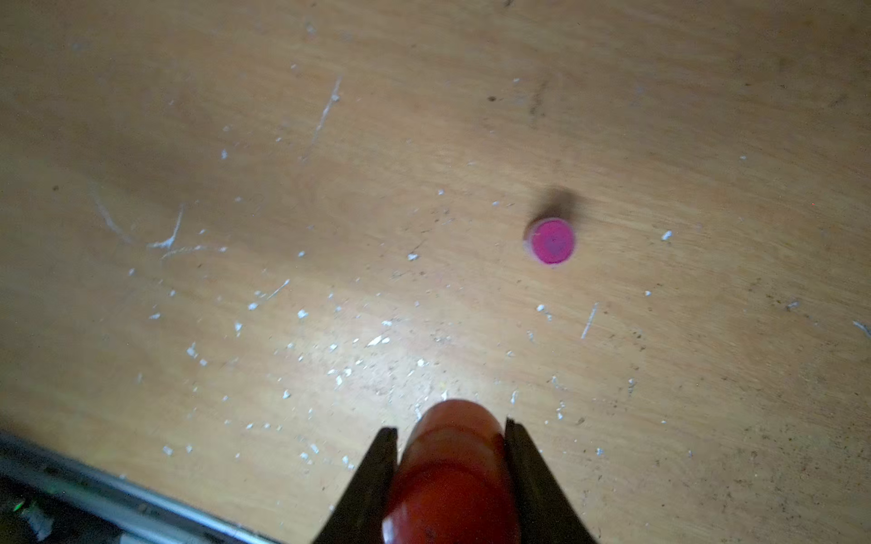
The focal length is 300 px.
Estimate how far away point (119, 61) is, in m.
0.268
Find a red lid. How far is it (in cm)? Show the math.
Pixel: (549, 239)
Edges: (529, 249), (574, 234)
Apparent size = √((574 − 529)² + (249 − 234)²) = 47 px
Real size ≈ 3.2 cm
Distance = focal length × real size ÷ apparent size = 300 × 3.2 ÷ 47 = 20.4 cm
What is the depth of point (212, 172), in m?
0.273
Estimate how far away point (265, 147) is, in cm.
26.5
